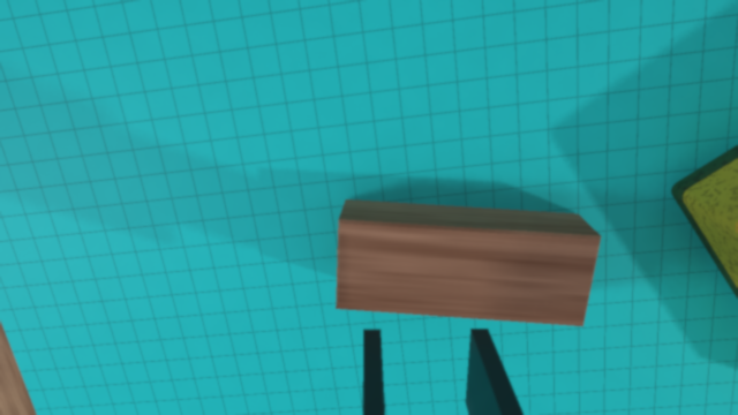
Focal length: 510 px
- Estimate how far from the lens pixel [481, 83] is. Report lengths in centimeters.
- 15.4 centimetres.
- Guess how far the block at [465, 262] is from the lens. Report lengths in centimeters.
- 14.9 centimetres.
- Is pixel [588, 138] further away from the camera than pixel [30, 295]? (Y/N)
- N.
